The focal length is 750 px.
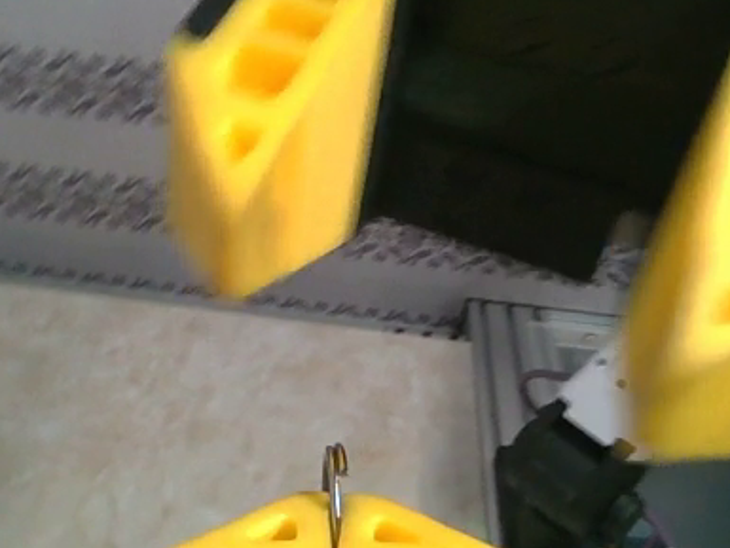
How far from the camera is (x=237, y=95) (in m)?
0.105

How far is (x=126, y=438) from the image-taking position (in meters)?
0.639

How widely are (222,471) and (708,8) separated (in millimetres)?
567

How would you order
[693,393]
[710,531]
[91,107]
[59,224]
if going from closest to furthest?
[693,393]
[710,531]
[91,107]
[59,224]

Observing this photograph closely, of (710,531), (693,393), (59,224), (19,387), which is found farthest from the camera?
(59,224)

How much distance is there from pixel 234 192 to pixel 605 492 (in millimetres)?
453

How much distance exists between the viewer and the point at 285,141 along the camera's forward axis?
101 millimetres

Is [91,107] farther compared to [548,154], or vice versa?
[91,107]

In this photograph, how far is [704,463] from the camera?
688 millimetres

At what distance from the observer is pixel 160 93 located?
72.9 cm

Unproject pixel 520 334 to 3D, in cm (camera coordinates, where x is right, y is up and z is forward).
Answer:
(16.6, -6.5, 81.0)

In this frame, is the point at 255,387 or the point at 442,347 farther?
the point at 442,347

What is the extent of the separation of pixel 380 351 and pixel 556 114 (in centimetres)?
62.9

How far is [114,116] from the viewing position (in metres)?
0.746

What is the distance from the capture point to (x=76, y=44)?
704 mm

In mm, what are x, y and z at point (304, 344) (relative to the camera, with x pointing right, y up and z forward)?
(-62, -71, 763)

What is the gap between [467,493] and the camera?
2.079 feet

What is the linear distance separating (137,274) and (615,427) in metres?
0.579

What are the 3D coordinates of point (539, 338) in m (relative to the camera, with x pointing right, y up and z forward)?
(0.185, -0.069, 0.807)

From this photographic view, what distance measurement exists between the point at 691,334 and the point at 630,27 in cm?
7.5

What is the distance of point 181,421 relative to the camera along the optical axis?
2.171 ft

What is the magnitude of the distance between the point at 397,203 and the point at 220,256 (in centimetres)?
7.8

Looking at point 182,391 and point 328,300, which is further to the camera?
point 328,300
